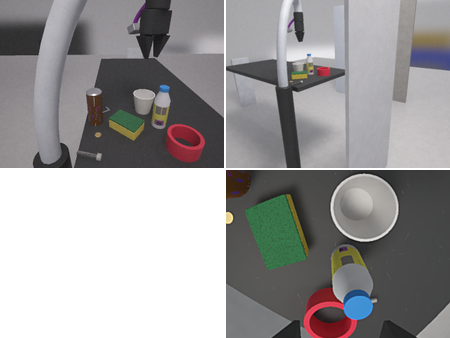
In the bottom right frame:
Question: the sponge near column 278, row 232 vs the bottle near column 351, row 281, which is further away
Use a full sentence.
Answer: Of the sponge near column 278, row 232 and the bottle near column 351, row 281, the camera is farther from the sponge.

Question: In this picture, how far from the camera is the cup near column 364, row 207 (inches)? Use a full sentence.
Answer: The cup near column 364, row 207 has a depth from the camera of 11.8 in.

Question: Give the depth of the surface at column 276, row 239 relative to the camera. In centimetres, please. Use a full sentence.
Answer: The distance between the lens and the surface at column 276, row 239 is 27.2 cm.

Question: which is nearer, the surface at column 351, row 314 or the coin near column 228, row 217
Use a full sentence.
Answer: Checking the surface at column 351, row 314 against the coin near column 228, row 217, the one with less depth is the surface at column 351, row 314.

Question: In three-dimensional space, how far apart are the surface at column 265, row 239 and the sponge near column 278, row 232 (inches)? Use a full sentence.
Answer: The sponge near column 278, row 232 lies at a distance from the surface at column 265, row 239 of about 0.9 in.

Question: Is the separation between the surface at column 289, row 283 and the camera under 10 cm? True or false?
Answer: False.

